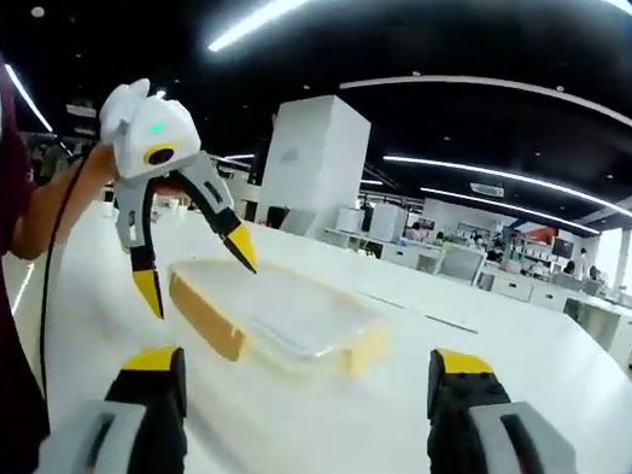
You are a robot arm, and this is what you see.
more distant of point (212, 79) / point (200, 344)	Point (212, 79)
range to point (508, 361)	0.290 m
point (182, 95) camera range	3.713 m
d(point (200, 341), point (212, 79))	4.184 m
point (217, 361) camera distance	0.218 m
